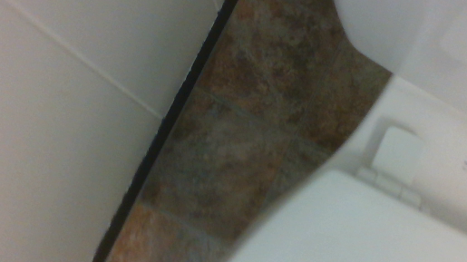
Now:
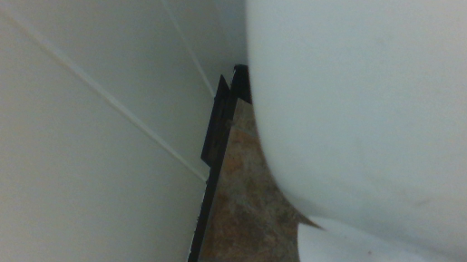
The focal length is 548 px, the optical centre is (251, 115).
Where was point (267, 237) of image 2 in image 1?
[260, 84]
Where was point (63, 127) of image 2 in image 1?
out of view
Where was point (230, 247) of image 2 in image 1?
[226, 84]
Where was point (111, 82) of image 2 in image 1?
out of view
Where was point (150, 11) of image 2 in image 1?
out of view
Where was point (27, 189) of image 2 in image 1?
out of view
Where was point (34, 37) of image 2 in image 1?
out of view
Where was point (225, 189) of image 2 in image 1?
[233, 34]
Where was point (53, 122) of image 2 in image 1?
out of view
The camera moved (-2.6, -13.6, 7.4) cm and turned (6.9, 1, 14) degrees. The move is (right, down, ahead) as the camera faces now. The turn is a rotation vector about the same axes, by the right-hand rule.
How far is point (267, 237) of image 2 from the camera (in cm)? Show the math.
Match in image 1: (260, 84)
Lens distortion: small
Without the rotation = (260, 84) rotated by (-6.9, -1, -14) degrees = (251, 149)
Shift in y = 149 - 237 = -88 px
Pixels from centre = 149 - 115 = 34 px
Depth = (focal length × move down - pixels from centre × move ahead) / shift = (548 × (-13.6) - 34 × 7.4) / (-88) = (-7452.8 - 251.6) / (-88) = -7704.4 / (-88) = 87.5 cm
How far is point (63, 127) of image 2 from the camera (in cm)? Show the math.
Match in image 1: out of view, so can't triangulate
Depth ≈ 41.7 cm
